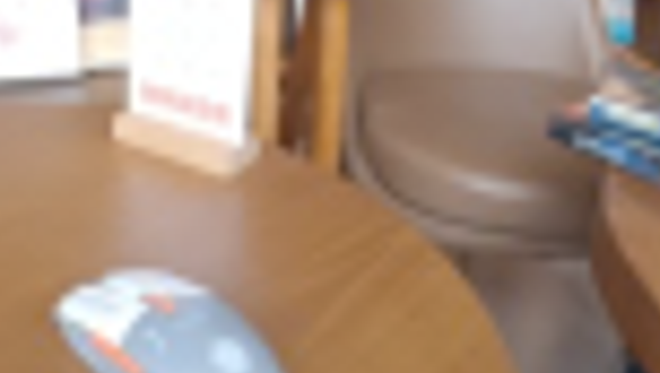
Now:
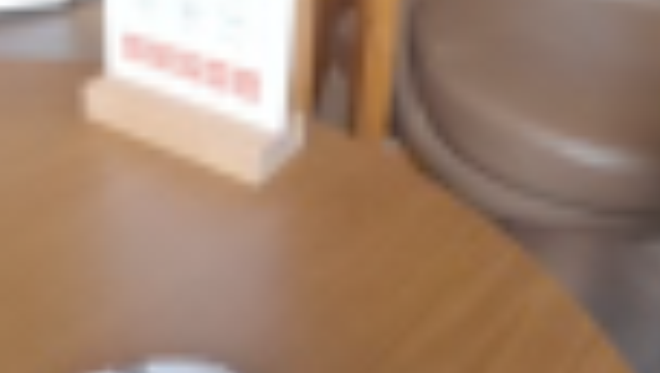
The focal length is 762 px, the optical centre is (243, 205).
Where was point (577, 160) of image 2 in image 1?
[483, 192]
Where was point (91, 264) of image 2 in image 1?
[123, 215]
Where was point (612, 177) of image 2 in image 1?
[512, 205]
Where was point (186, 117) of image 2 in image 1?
[182, 136]
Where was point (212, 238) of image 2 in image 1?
[198, 204]
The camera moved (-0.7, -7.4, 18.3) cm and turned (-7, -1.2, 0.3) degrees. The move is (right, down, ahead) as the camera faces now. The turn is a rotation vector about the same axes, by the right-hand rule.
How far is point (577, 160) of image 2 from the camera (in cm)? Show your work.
Match in image 1: (483, 192)
Lens distortion: too large to triangulate
Depth ~ 58.7 cm
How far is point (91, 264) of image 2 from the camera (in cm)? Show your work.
Match in image 1: (123, 215)
Lens distortion: small
Corrected for the turn = (123, 215) rotated by (7, 1.2, -0.3) degrees = (138, 122)
Disparity in y = 122 - 264 = -142 px
Pixels from centre = 122 - 205 = -83 px
Depth = (focal length * move down - pixels from centre * move ahead) / disparity = (762 * (-7.4) - (-83) * 18.3) / (-142) = (-5638.8 - (-1518.9)) / (-142) = -4119.9 / (-142) = 29.0 cm
